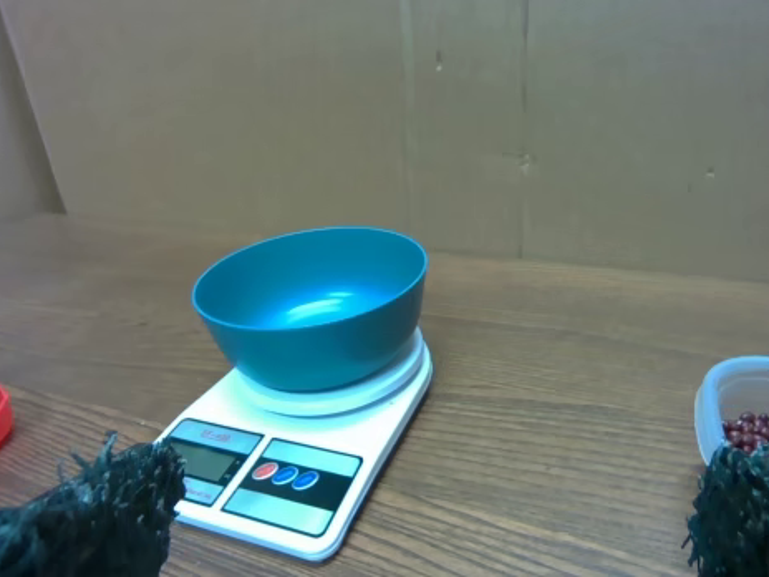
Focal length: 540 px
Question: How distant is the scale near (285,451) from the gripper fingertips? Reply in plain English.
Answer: Looks like 27.5 centimeters.

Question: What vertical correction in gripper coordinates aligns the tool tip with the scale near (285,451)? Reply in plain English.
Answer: It's 17.1 centimeters down in the gripper's frame.

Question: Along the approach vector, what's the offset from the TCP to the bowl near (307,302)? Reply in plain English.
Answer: 33.8 centimeters along the approach axis.

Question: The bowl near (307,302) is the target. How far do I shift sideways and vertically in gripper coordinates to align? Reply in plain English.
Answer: The gripper should go 12.0 centimeters left and 14.1 centimeters down.

